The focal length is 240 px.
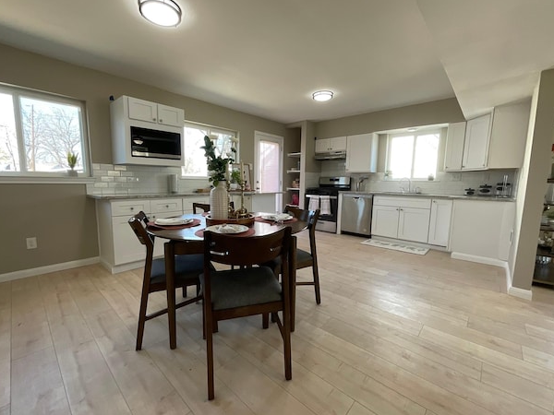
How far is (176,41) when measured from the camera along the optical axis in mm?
2315

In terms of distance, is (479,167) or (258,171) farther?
(258,171)

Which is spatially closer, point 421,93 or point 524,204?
point 524,204

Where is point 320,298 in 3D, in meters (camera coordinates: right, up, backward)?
(0.41, -0.86, -2.25)

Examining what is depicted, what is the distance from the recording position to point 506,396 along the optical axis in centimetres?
126

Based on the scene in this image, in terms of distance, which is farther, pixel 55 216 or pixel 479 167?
pixel 479 167

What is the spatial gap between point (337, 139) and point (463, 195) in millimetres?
2537

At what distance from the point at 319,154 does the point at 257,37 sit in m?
3.63

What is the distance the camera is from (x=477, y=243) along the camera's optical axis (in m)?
3.43

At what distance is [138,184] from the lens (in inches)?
132

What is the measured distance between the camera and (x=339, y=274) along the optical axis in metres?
2.83

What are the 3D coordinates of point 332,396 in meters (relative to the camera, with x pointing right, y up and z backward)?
(0.29, -0.98, -1.22)

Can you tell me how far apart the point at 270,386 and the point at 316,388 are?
24 cm

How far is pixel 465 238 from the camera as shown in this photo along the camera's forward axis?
3510 mm

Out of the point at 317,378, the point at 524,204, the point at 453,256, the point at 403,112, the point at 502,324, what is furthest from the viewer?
the point at 403,112

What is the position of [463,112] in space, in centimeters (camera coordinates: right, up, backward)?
(269, 138, -353)

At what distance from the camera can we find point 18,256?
2.50m

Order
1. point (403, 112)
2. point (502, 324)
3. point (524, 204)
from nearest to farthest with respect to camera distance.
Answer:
point (502, 324)
point (524, 204)
point (403, 112)

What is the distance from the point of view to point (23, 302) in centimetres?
201

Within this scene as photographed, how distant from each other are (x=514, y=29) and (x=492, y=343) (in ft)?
7.11

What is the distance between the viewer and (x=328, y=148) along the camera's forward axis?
5441mm

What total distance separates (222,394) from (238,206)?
10.1 ft

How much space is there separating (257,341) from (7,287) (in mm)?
2670
